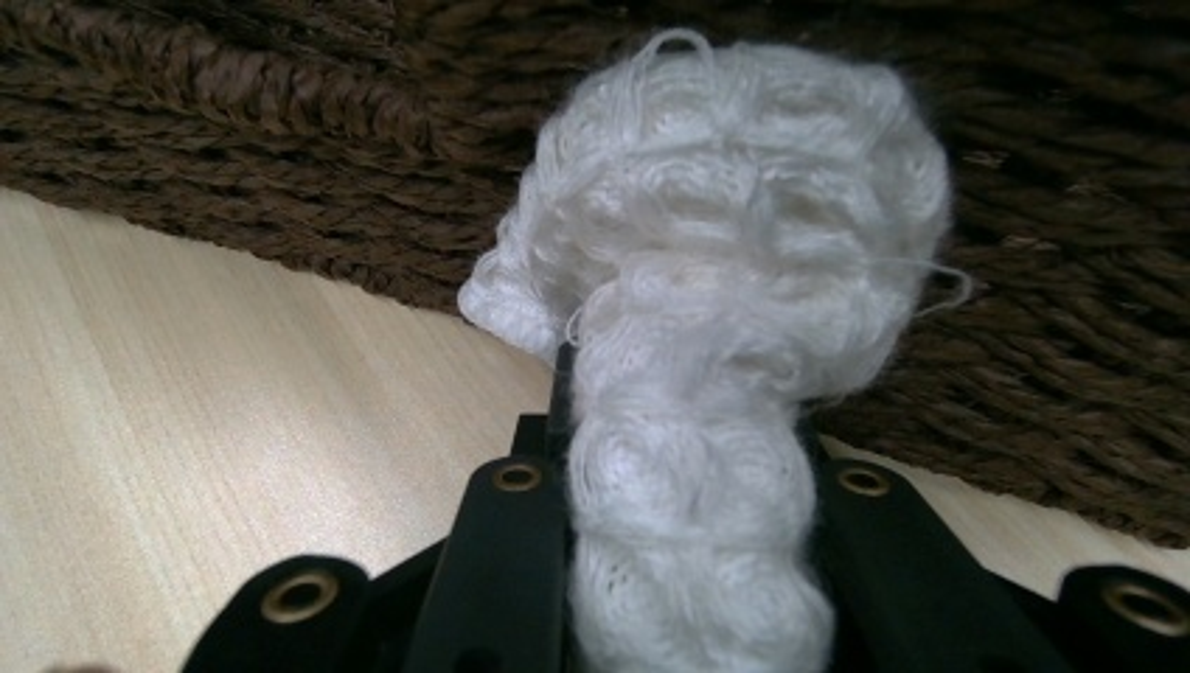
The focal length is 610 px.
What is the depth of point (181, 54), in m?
0.079
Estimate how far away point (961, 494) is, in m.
0.129
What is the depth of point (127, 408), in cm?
13.2
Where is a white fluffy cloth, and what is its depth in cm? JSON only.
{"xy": [728, 217], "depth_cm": 6.3}
